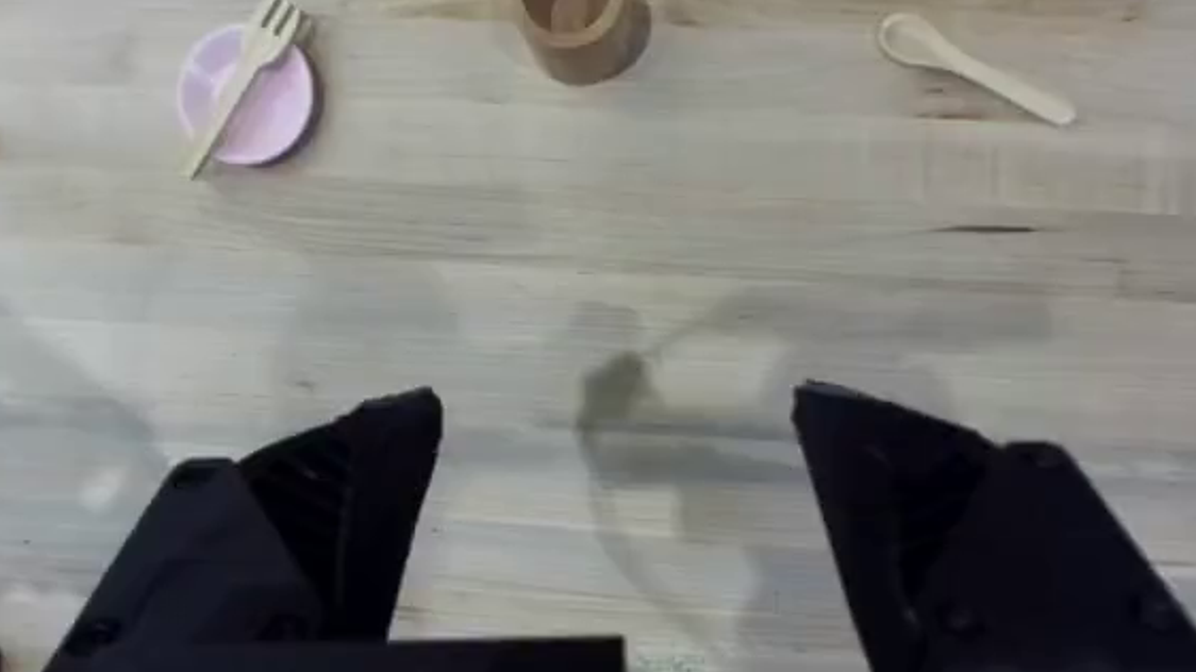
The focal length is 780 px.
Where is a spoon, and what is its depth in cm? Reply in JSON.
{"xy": [911, 41], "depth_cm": 41.5}
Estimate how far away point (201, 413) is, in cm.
45.2
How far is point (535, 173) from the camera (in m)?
0.435
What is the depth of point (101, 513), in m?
0.458
